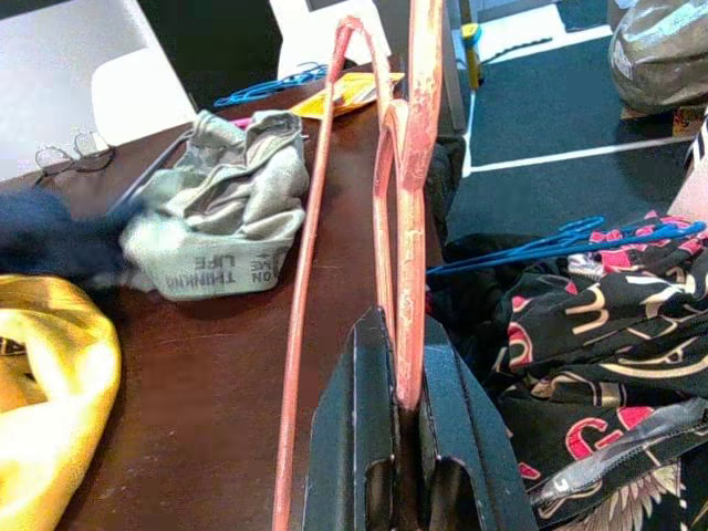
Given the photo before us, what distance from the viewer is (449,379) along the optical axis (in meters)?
0.077

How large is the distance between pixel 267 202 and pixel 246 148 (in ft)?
0.279

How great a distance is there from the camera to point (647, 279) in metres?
0.275

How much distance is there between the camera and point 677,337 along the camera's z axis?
10.57 inches

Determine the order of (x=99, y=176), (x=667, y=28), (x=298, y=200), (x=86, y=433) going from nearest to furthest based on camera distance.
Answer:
(x=86, y=433)
(x=298, y=200)
(x=99, y=176)
(x=667, y=28)

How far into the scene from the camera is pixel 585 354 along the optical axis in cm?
29.5

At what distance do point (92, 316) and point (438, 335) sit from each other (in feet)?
1.060

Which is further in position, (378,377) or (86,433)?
(86,433)

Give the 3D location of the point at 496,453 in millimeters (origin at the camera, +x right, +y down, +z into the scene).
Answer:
(21, 29, 68)

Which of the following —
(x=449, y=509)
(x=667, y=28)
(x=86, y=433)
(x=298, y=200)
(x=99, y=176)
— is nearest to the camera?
(x=449, y=509)

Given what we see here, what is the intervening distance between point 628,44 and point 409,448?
165.1 centimetres

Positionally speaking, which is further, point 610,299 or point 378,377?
point 610,299

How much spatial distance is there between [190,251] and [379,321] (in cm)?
25.9

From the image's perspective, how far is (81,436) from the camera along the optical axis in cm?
25.5

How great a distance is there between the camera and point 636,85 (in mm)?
1387

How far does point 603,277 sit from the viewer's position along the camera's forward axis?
288 millimetres

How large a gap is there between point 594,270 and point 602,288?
42 mm

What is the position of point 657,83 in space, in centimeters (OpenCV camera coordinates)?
(90.9, -53.8, 135.2)

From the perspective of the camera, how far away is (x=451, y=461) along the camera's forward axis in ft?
0.213

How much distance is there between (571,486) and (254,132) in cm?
35.8

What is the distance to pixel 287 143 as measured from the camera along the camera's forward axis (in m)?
0.376

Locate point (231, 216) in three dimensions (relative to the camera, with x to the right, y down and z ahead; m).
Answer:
(-0.098, -0.037, 0.358)

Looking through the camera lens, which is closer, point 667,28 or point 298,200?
point 298,200
